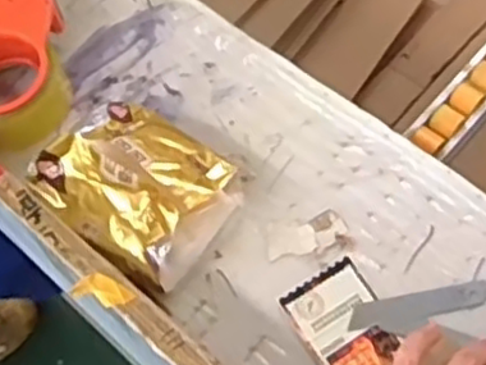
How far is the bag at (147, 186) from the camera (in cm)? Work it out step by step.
Endpoints: (52, 143), (201, 256)
True span ≈ 14.4 cm
Apparent span = √((201 - 52)² + (256 - 143)²) = 187 px
Focal length ≈ 800 px
Distance = focal length · true span / apparent span = 800 · 14.4 / 187 = 61.6 cm
